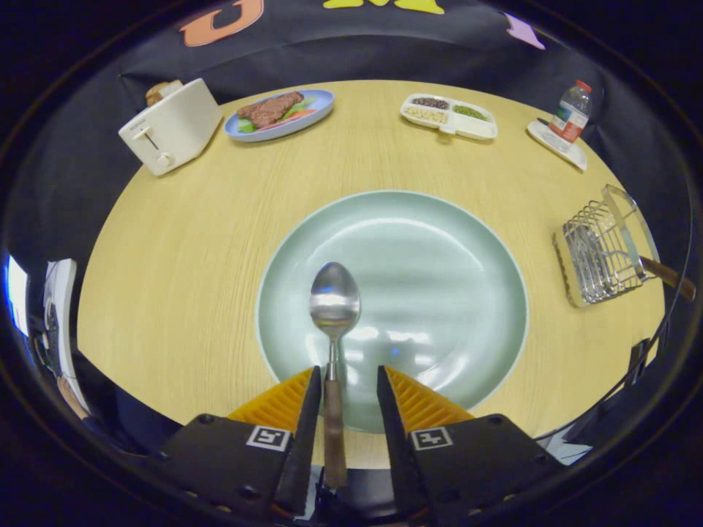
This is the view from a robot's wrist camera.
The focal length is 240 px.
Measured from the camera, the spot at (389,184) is 23.7 centimetres away.
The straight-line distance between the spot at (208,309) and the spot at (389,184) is 23.1 centimetres.
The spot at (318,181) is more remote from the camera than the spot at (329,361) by 9.8 centimetres.
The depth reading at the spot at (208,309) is 18.8 centimetres.
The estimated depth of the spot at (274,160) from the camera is 27.7 centimetres.
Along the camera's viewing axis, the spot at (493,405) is 12.9 centimetres out.
